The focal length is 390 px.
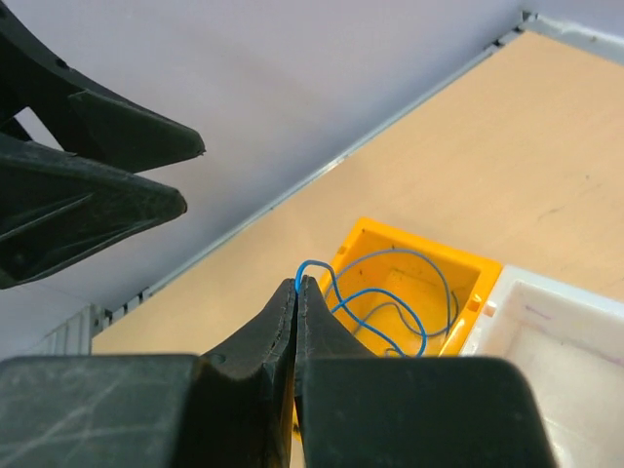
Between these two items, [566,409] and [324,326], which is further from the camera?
[566,409]

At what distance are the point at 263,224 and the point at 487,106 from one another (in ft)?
0.970

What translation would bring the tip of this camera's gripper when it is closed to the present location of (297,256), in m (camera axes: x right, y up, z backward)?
(-0.013, -0.003, -0.288)

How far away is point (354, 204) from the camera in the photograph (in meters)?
0.439

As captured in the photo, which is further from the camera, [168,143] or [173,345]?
[173,345]

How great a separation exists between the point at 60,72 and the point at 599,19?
1.684ft

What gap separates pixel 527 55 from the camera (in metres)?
0.438

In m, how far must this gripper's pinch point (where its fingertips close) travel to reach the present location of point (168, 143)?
0.128

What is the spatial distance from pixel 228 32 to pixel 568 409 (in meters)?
0.445

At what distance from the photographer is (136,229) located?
177 millimetres

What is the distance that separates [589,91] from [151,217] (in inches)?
16.63

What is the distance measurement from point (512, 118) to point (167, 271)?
1.635 ft

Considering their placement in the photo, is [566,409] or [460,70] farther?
[460,70]

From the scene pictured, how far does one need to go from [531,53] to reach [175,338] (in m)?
0.533

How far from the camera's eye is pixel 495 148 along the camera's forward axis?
0.391m

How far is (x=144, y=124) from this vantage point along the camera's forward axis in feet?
0.693

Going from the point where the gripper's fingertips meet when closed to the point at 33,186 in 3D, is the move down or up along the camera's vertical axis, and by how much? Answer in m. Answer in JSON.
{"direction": "up", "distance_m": 0.039}

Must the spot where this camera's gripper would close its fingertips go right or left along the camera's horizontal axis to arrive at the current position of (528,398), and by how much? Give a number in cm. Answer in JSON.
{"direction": "right", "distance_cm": 2.3}

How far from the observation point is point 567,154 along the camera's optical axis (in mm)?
351

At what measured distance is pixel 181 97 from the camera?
0.427m

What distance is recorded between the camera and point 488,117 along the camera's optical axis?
0.417m

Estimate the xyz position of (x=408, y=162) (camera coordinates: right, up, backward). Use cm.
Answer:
(10.6, 8.4, -43.5)

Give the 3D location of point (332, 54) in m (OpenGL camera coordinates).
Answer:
(0.022, 0.215, -0.452)

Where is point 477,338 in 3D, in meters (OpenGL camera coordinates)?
(0.099, -0.062, -0.232)

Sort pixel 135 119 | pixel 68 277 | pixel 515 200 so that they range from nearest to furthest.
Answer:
pixel 135 119
pixel 515 200
pixel 68 277

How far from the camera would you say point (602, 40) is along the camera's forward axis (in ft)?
1.354

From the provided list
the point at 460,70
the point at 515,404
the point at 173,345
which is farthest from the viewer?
the point at 460,70
